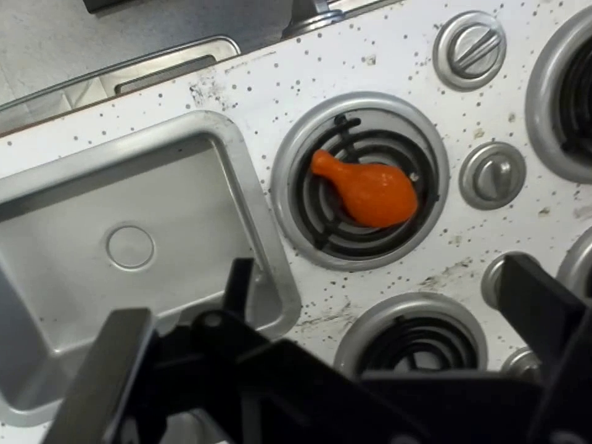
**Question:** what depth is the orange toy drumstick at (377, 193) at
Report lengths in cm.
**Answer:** Looking through the camera, the orange toy drumstick at (377, 193) is about 30.5 cm away.

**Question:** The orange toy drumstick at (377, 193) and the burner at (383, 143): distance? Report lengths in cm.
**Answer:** A straight line from the orange toy drumstick at (377, 193) to the burner at (383, 143) would be 3.8 cm long.

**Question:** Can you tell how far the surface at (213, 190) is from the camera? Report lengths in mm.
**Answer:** Measured from the camera, the surface at (213, 190) is 376 mm away.

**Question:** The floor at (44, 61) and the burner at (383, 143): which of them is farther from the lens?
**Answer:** Looking at the floor at (44, 61) and the burner at (383, 143), the one further back is the floor.

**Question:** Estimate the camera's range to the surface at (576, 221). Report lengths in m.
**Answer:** In camera coordinates, the surface at (576, 221) has a depth of 0.363 m.

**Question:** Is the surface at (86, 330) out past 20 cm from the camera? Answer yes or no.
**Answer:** yes

